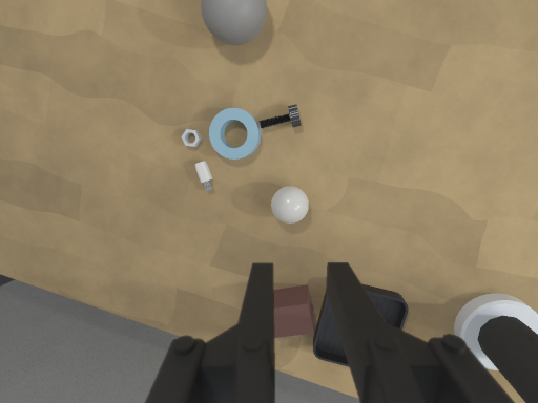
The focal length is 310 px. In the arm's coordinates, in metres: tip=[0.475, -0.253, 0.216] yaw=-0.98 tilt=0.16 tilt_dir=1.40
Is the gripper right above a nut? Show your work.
Nut: pixel (186, 140)
Where the gripper would land: (305, 184)
Offset right in the picture ≈ -0.142 m
Offset up in the picture ≈ 0.053 m
Picture right, in the arm's axes = (cos(yaw), sin(yaw)) = (cos(-0.98), sin(-0.98)) = (0.557, -0.830)
Picture up, in the arm's axes = (-sin(yaw), cos(yaw)) = (0.830, 0.557)
Move = offset right × picture right + offset up × picture up = -0.142 × (0.557, -0.830) + 0.053 × (0.830, 0.557) = (-0.035, 0.147) m
New position = tip + move = (0.475, -0.253) + (-0.035, 0.147) = (0.440, -0.106) m
Distance to move = √((-0.035)² + 0.147²) = 0.151 m
Lined up (within 0.02 m)? 0.151 ≥ 0.02, so no
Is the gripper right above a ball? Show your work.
Ball: pixel (289, 205)
Where the gripper would land: (305, 184)
Offset right in the picture ≈ -0.017 m
Offset up in the picture ≈ -0.018 m
Picture right, in the arm's axes = (cos(yaw), sin(yaw)) = (cos(-0.98), sin(-0.98)) = (0.557, -0.830)
Picture up, in the arm's axes = (-sin(yaw), cos(yaw)) = (0.830, 0.557)
Move = offset right × picture right + offset up × picture up = -0.017 × (0.557, -0.830) + (-0.018) × (0.830, 0.557) = (-0.024, 0.004) m
New position = tip + move = (0.475, -0.253) + (-0.024, 0.004) = (0.451, -0.249) m
Distance to move = √((-0.024)² + 0.004²) = 0.024 m
Lined up (within 0.02 m)? 0.024 ≥ 0.02, so no
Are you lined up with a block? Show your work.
Block: pixel (293, 312)
Where the gripper would land: (305, 184)
Offset right in the picture ≈ -0.012 m
Offset up in the picture ≈ -0.140 m
Picture right, in the arm's axes = (cos(yaw), sin(yaw)) = (cos(-0.98), sin(-0.98)) = (0.557, -0.830)
Picture up, in the arm's axes = (-sin(yaw), cos(yaw)) = (0.830, 0.557)
Move = offset right × picture right + offset up × picture up = -0.012 × (0.557, -0.830) + (-0.140) × (0.830, 0.557) = (-0.123, -0.068) m
New position = tip + move = (0.475, -0.253) + (-0.123, -0.068) = (0.352, -0.321) m
Distance to move = √((-0.123)² + (-0.068)²) = 0.141 m
Lined up (within 0.02 m)? 0.141 ≥ 0.02, so no
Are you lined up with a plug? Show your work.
Plug: pixel (204, 174)
Where the gripper would land: (305, 184)
Offset right in the picture ≈ -0.121 m
Offset up in the picture ≈ 0.012 m
Picture right, in the arm's axes = (cos(yaw), sin(yaw)) = (cos(-0.98), sin(-0.98)) = (0.557, -0.830)
Picture up, in the arm's axes = (-sin(yaw), cos(yaw)) = (0.830, 0.557)
Move = offset right × picture right + offset up × picture up = -0.121 × (0.557, -0.830) + 0.012 × (0.830, 0.557) = (-0.057, 0.107) m
New position = tip + move = (0.475, -0.253) + (-0.057, 0.107) = (0.418, -0.146) m
Distance to move = √((-0.057)² + 0.107²) = 0.121 m
Lined up (within 0.02 m)? 0.121 ≥ 0.02, so no
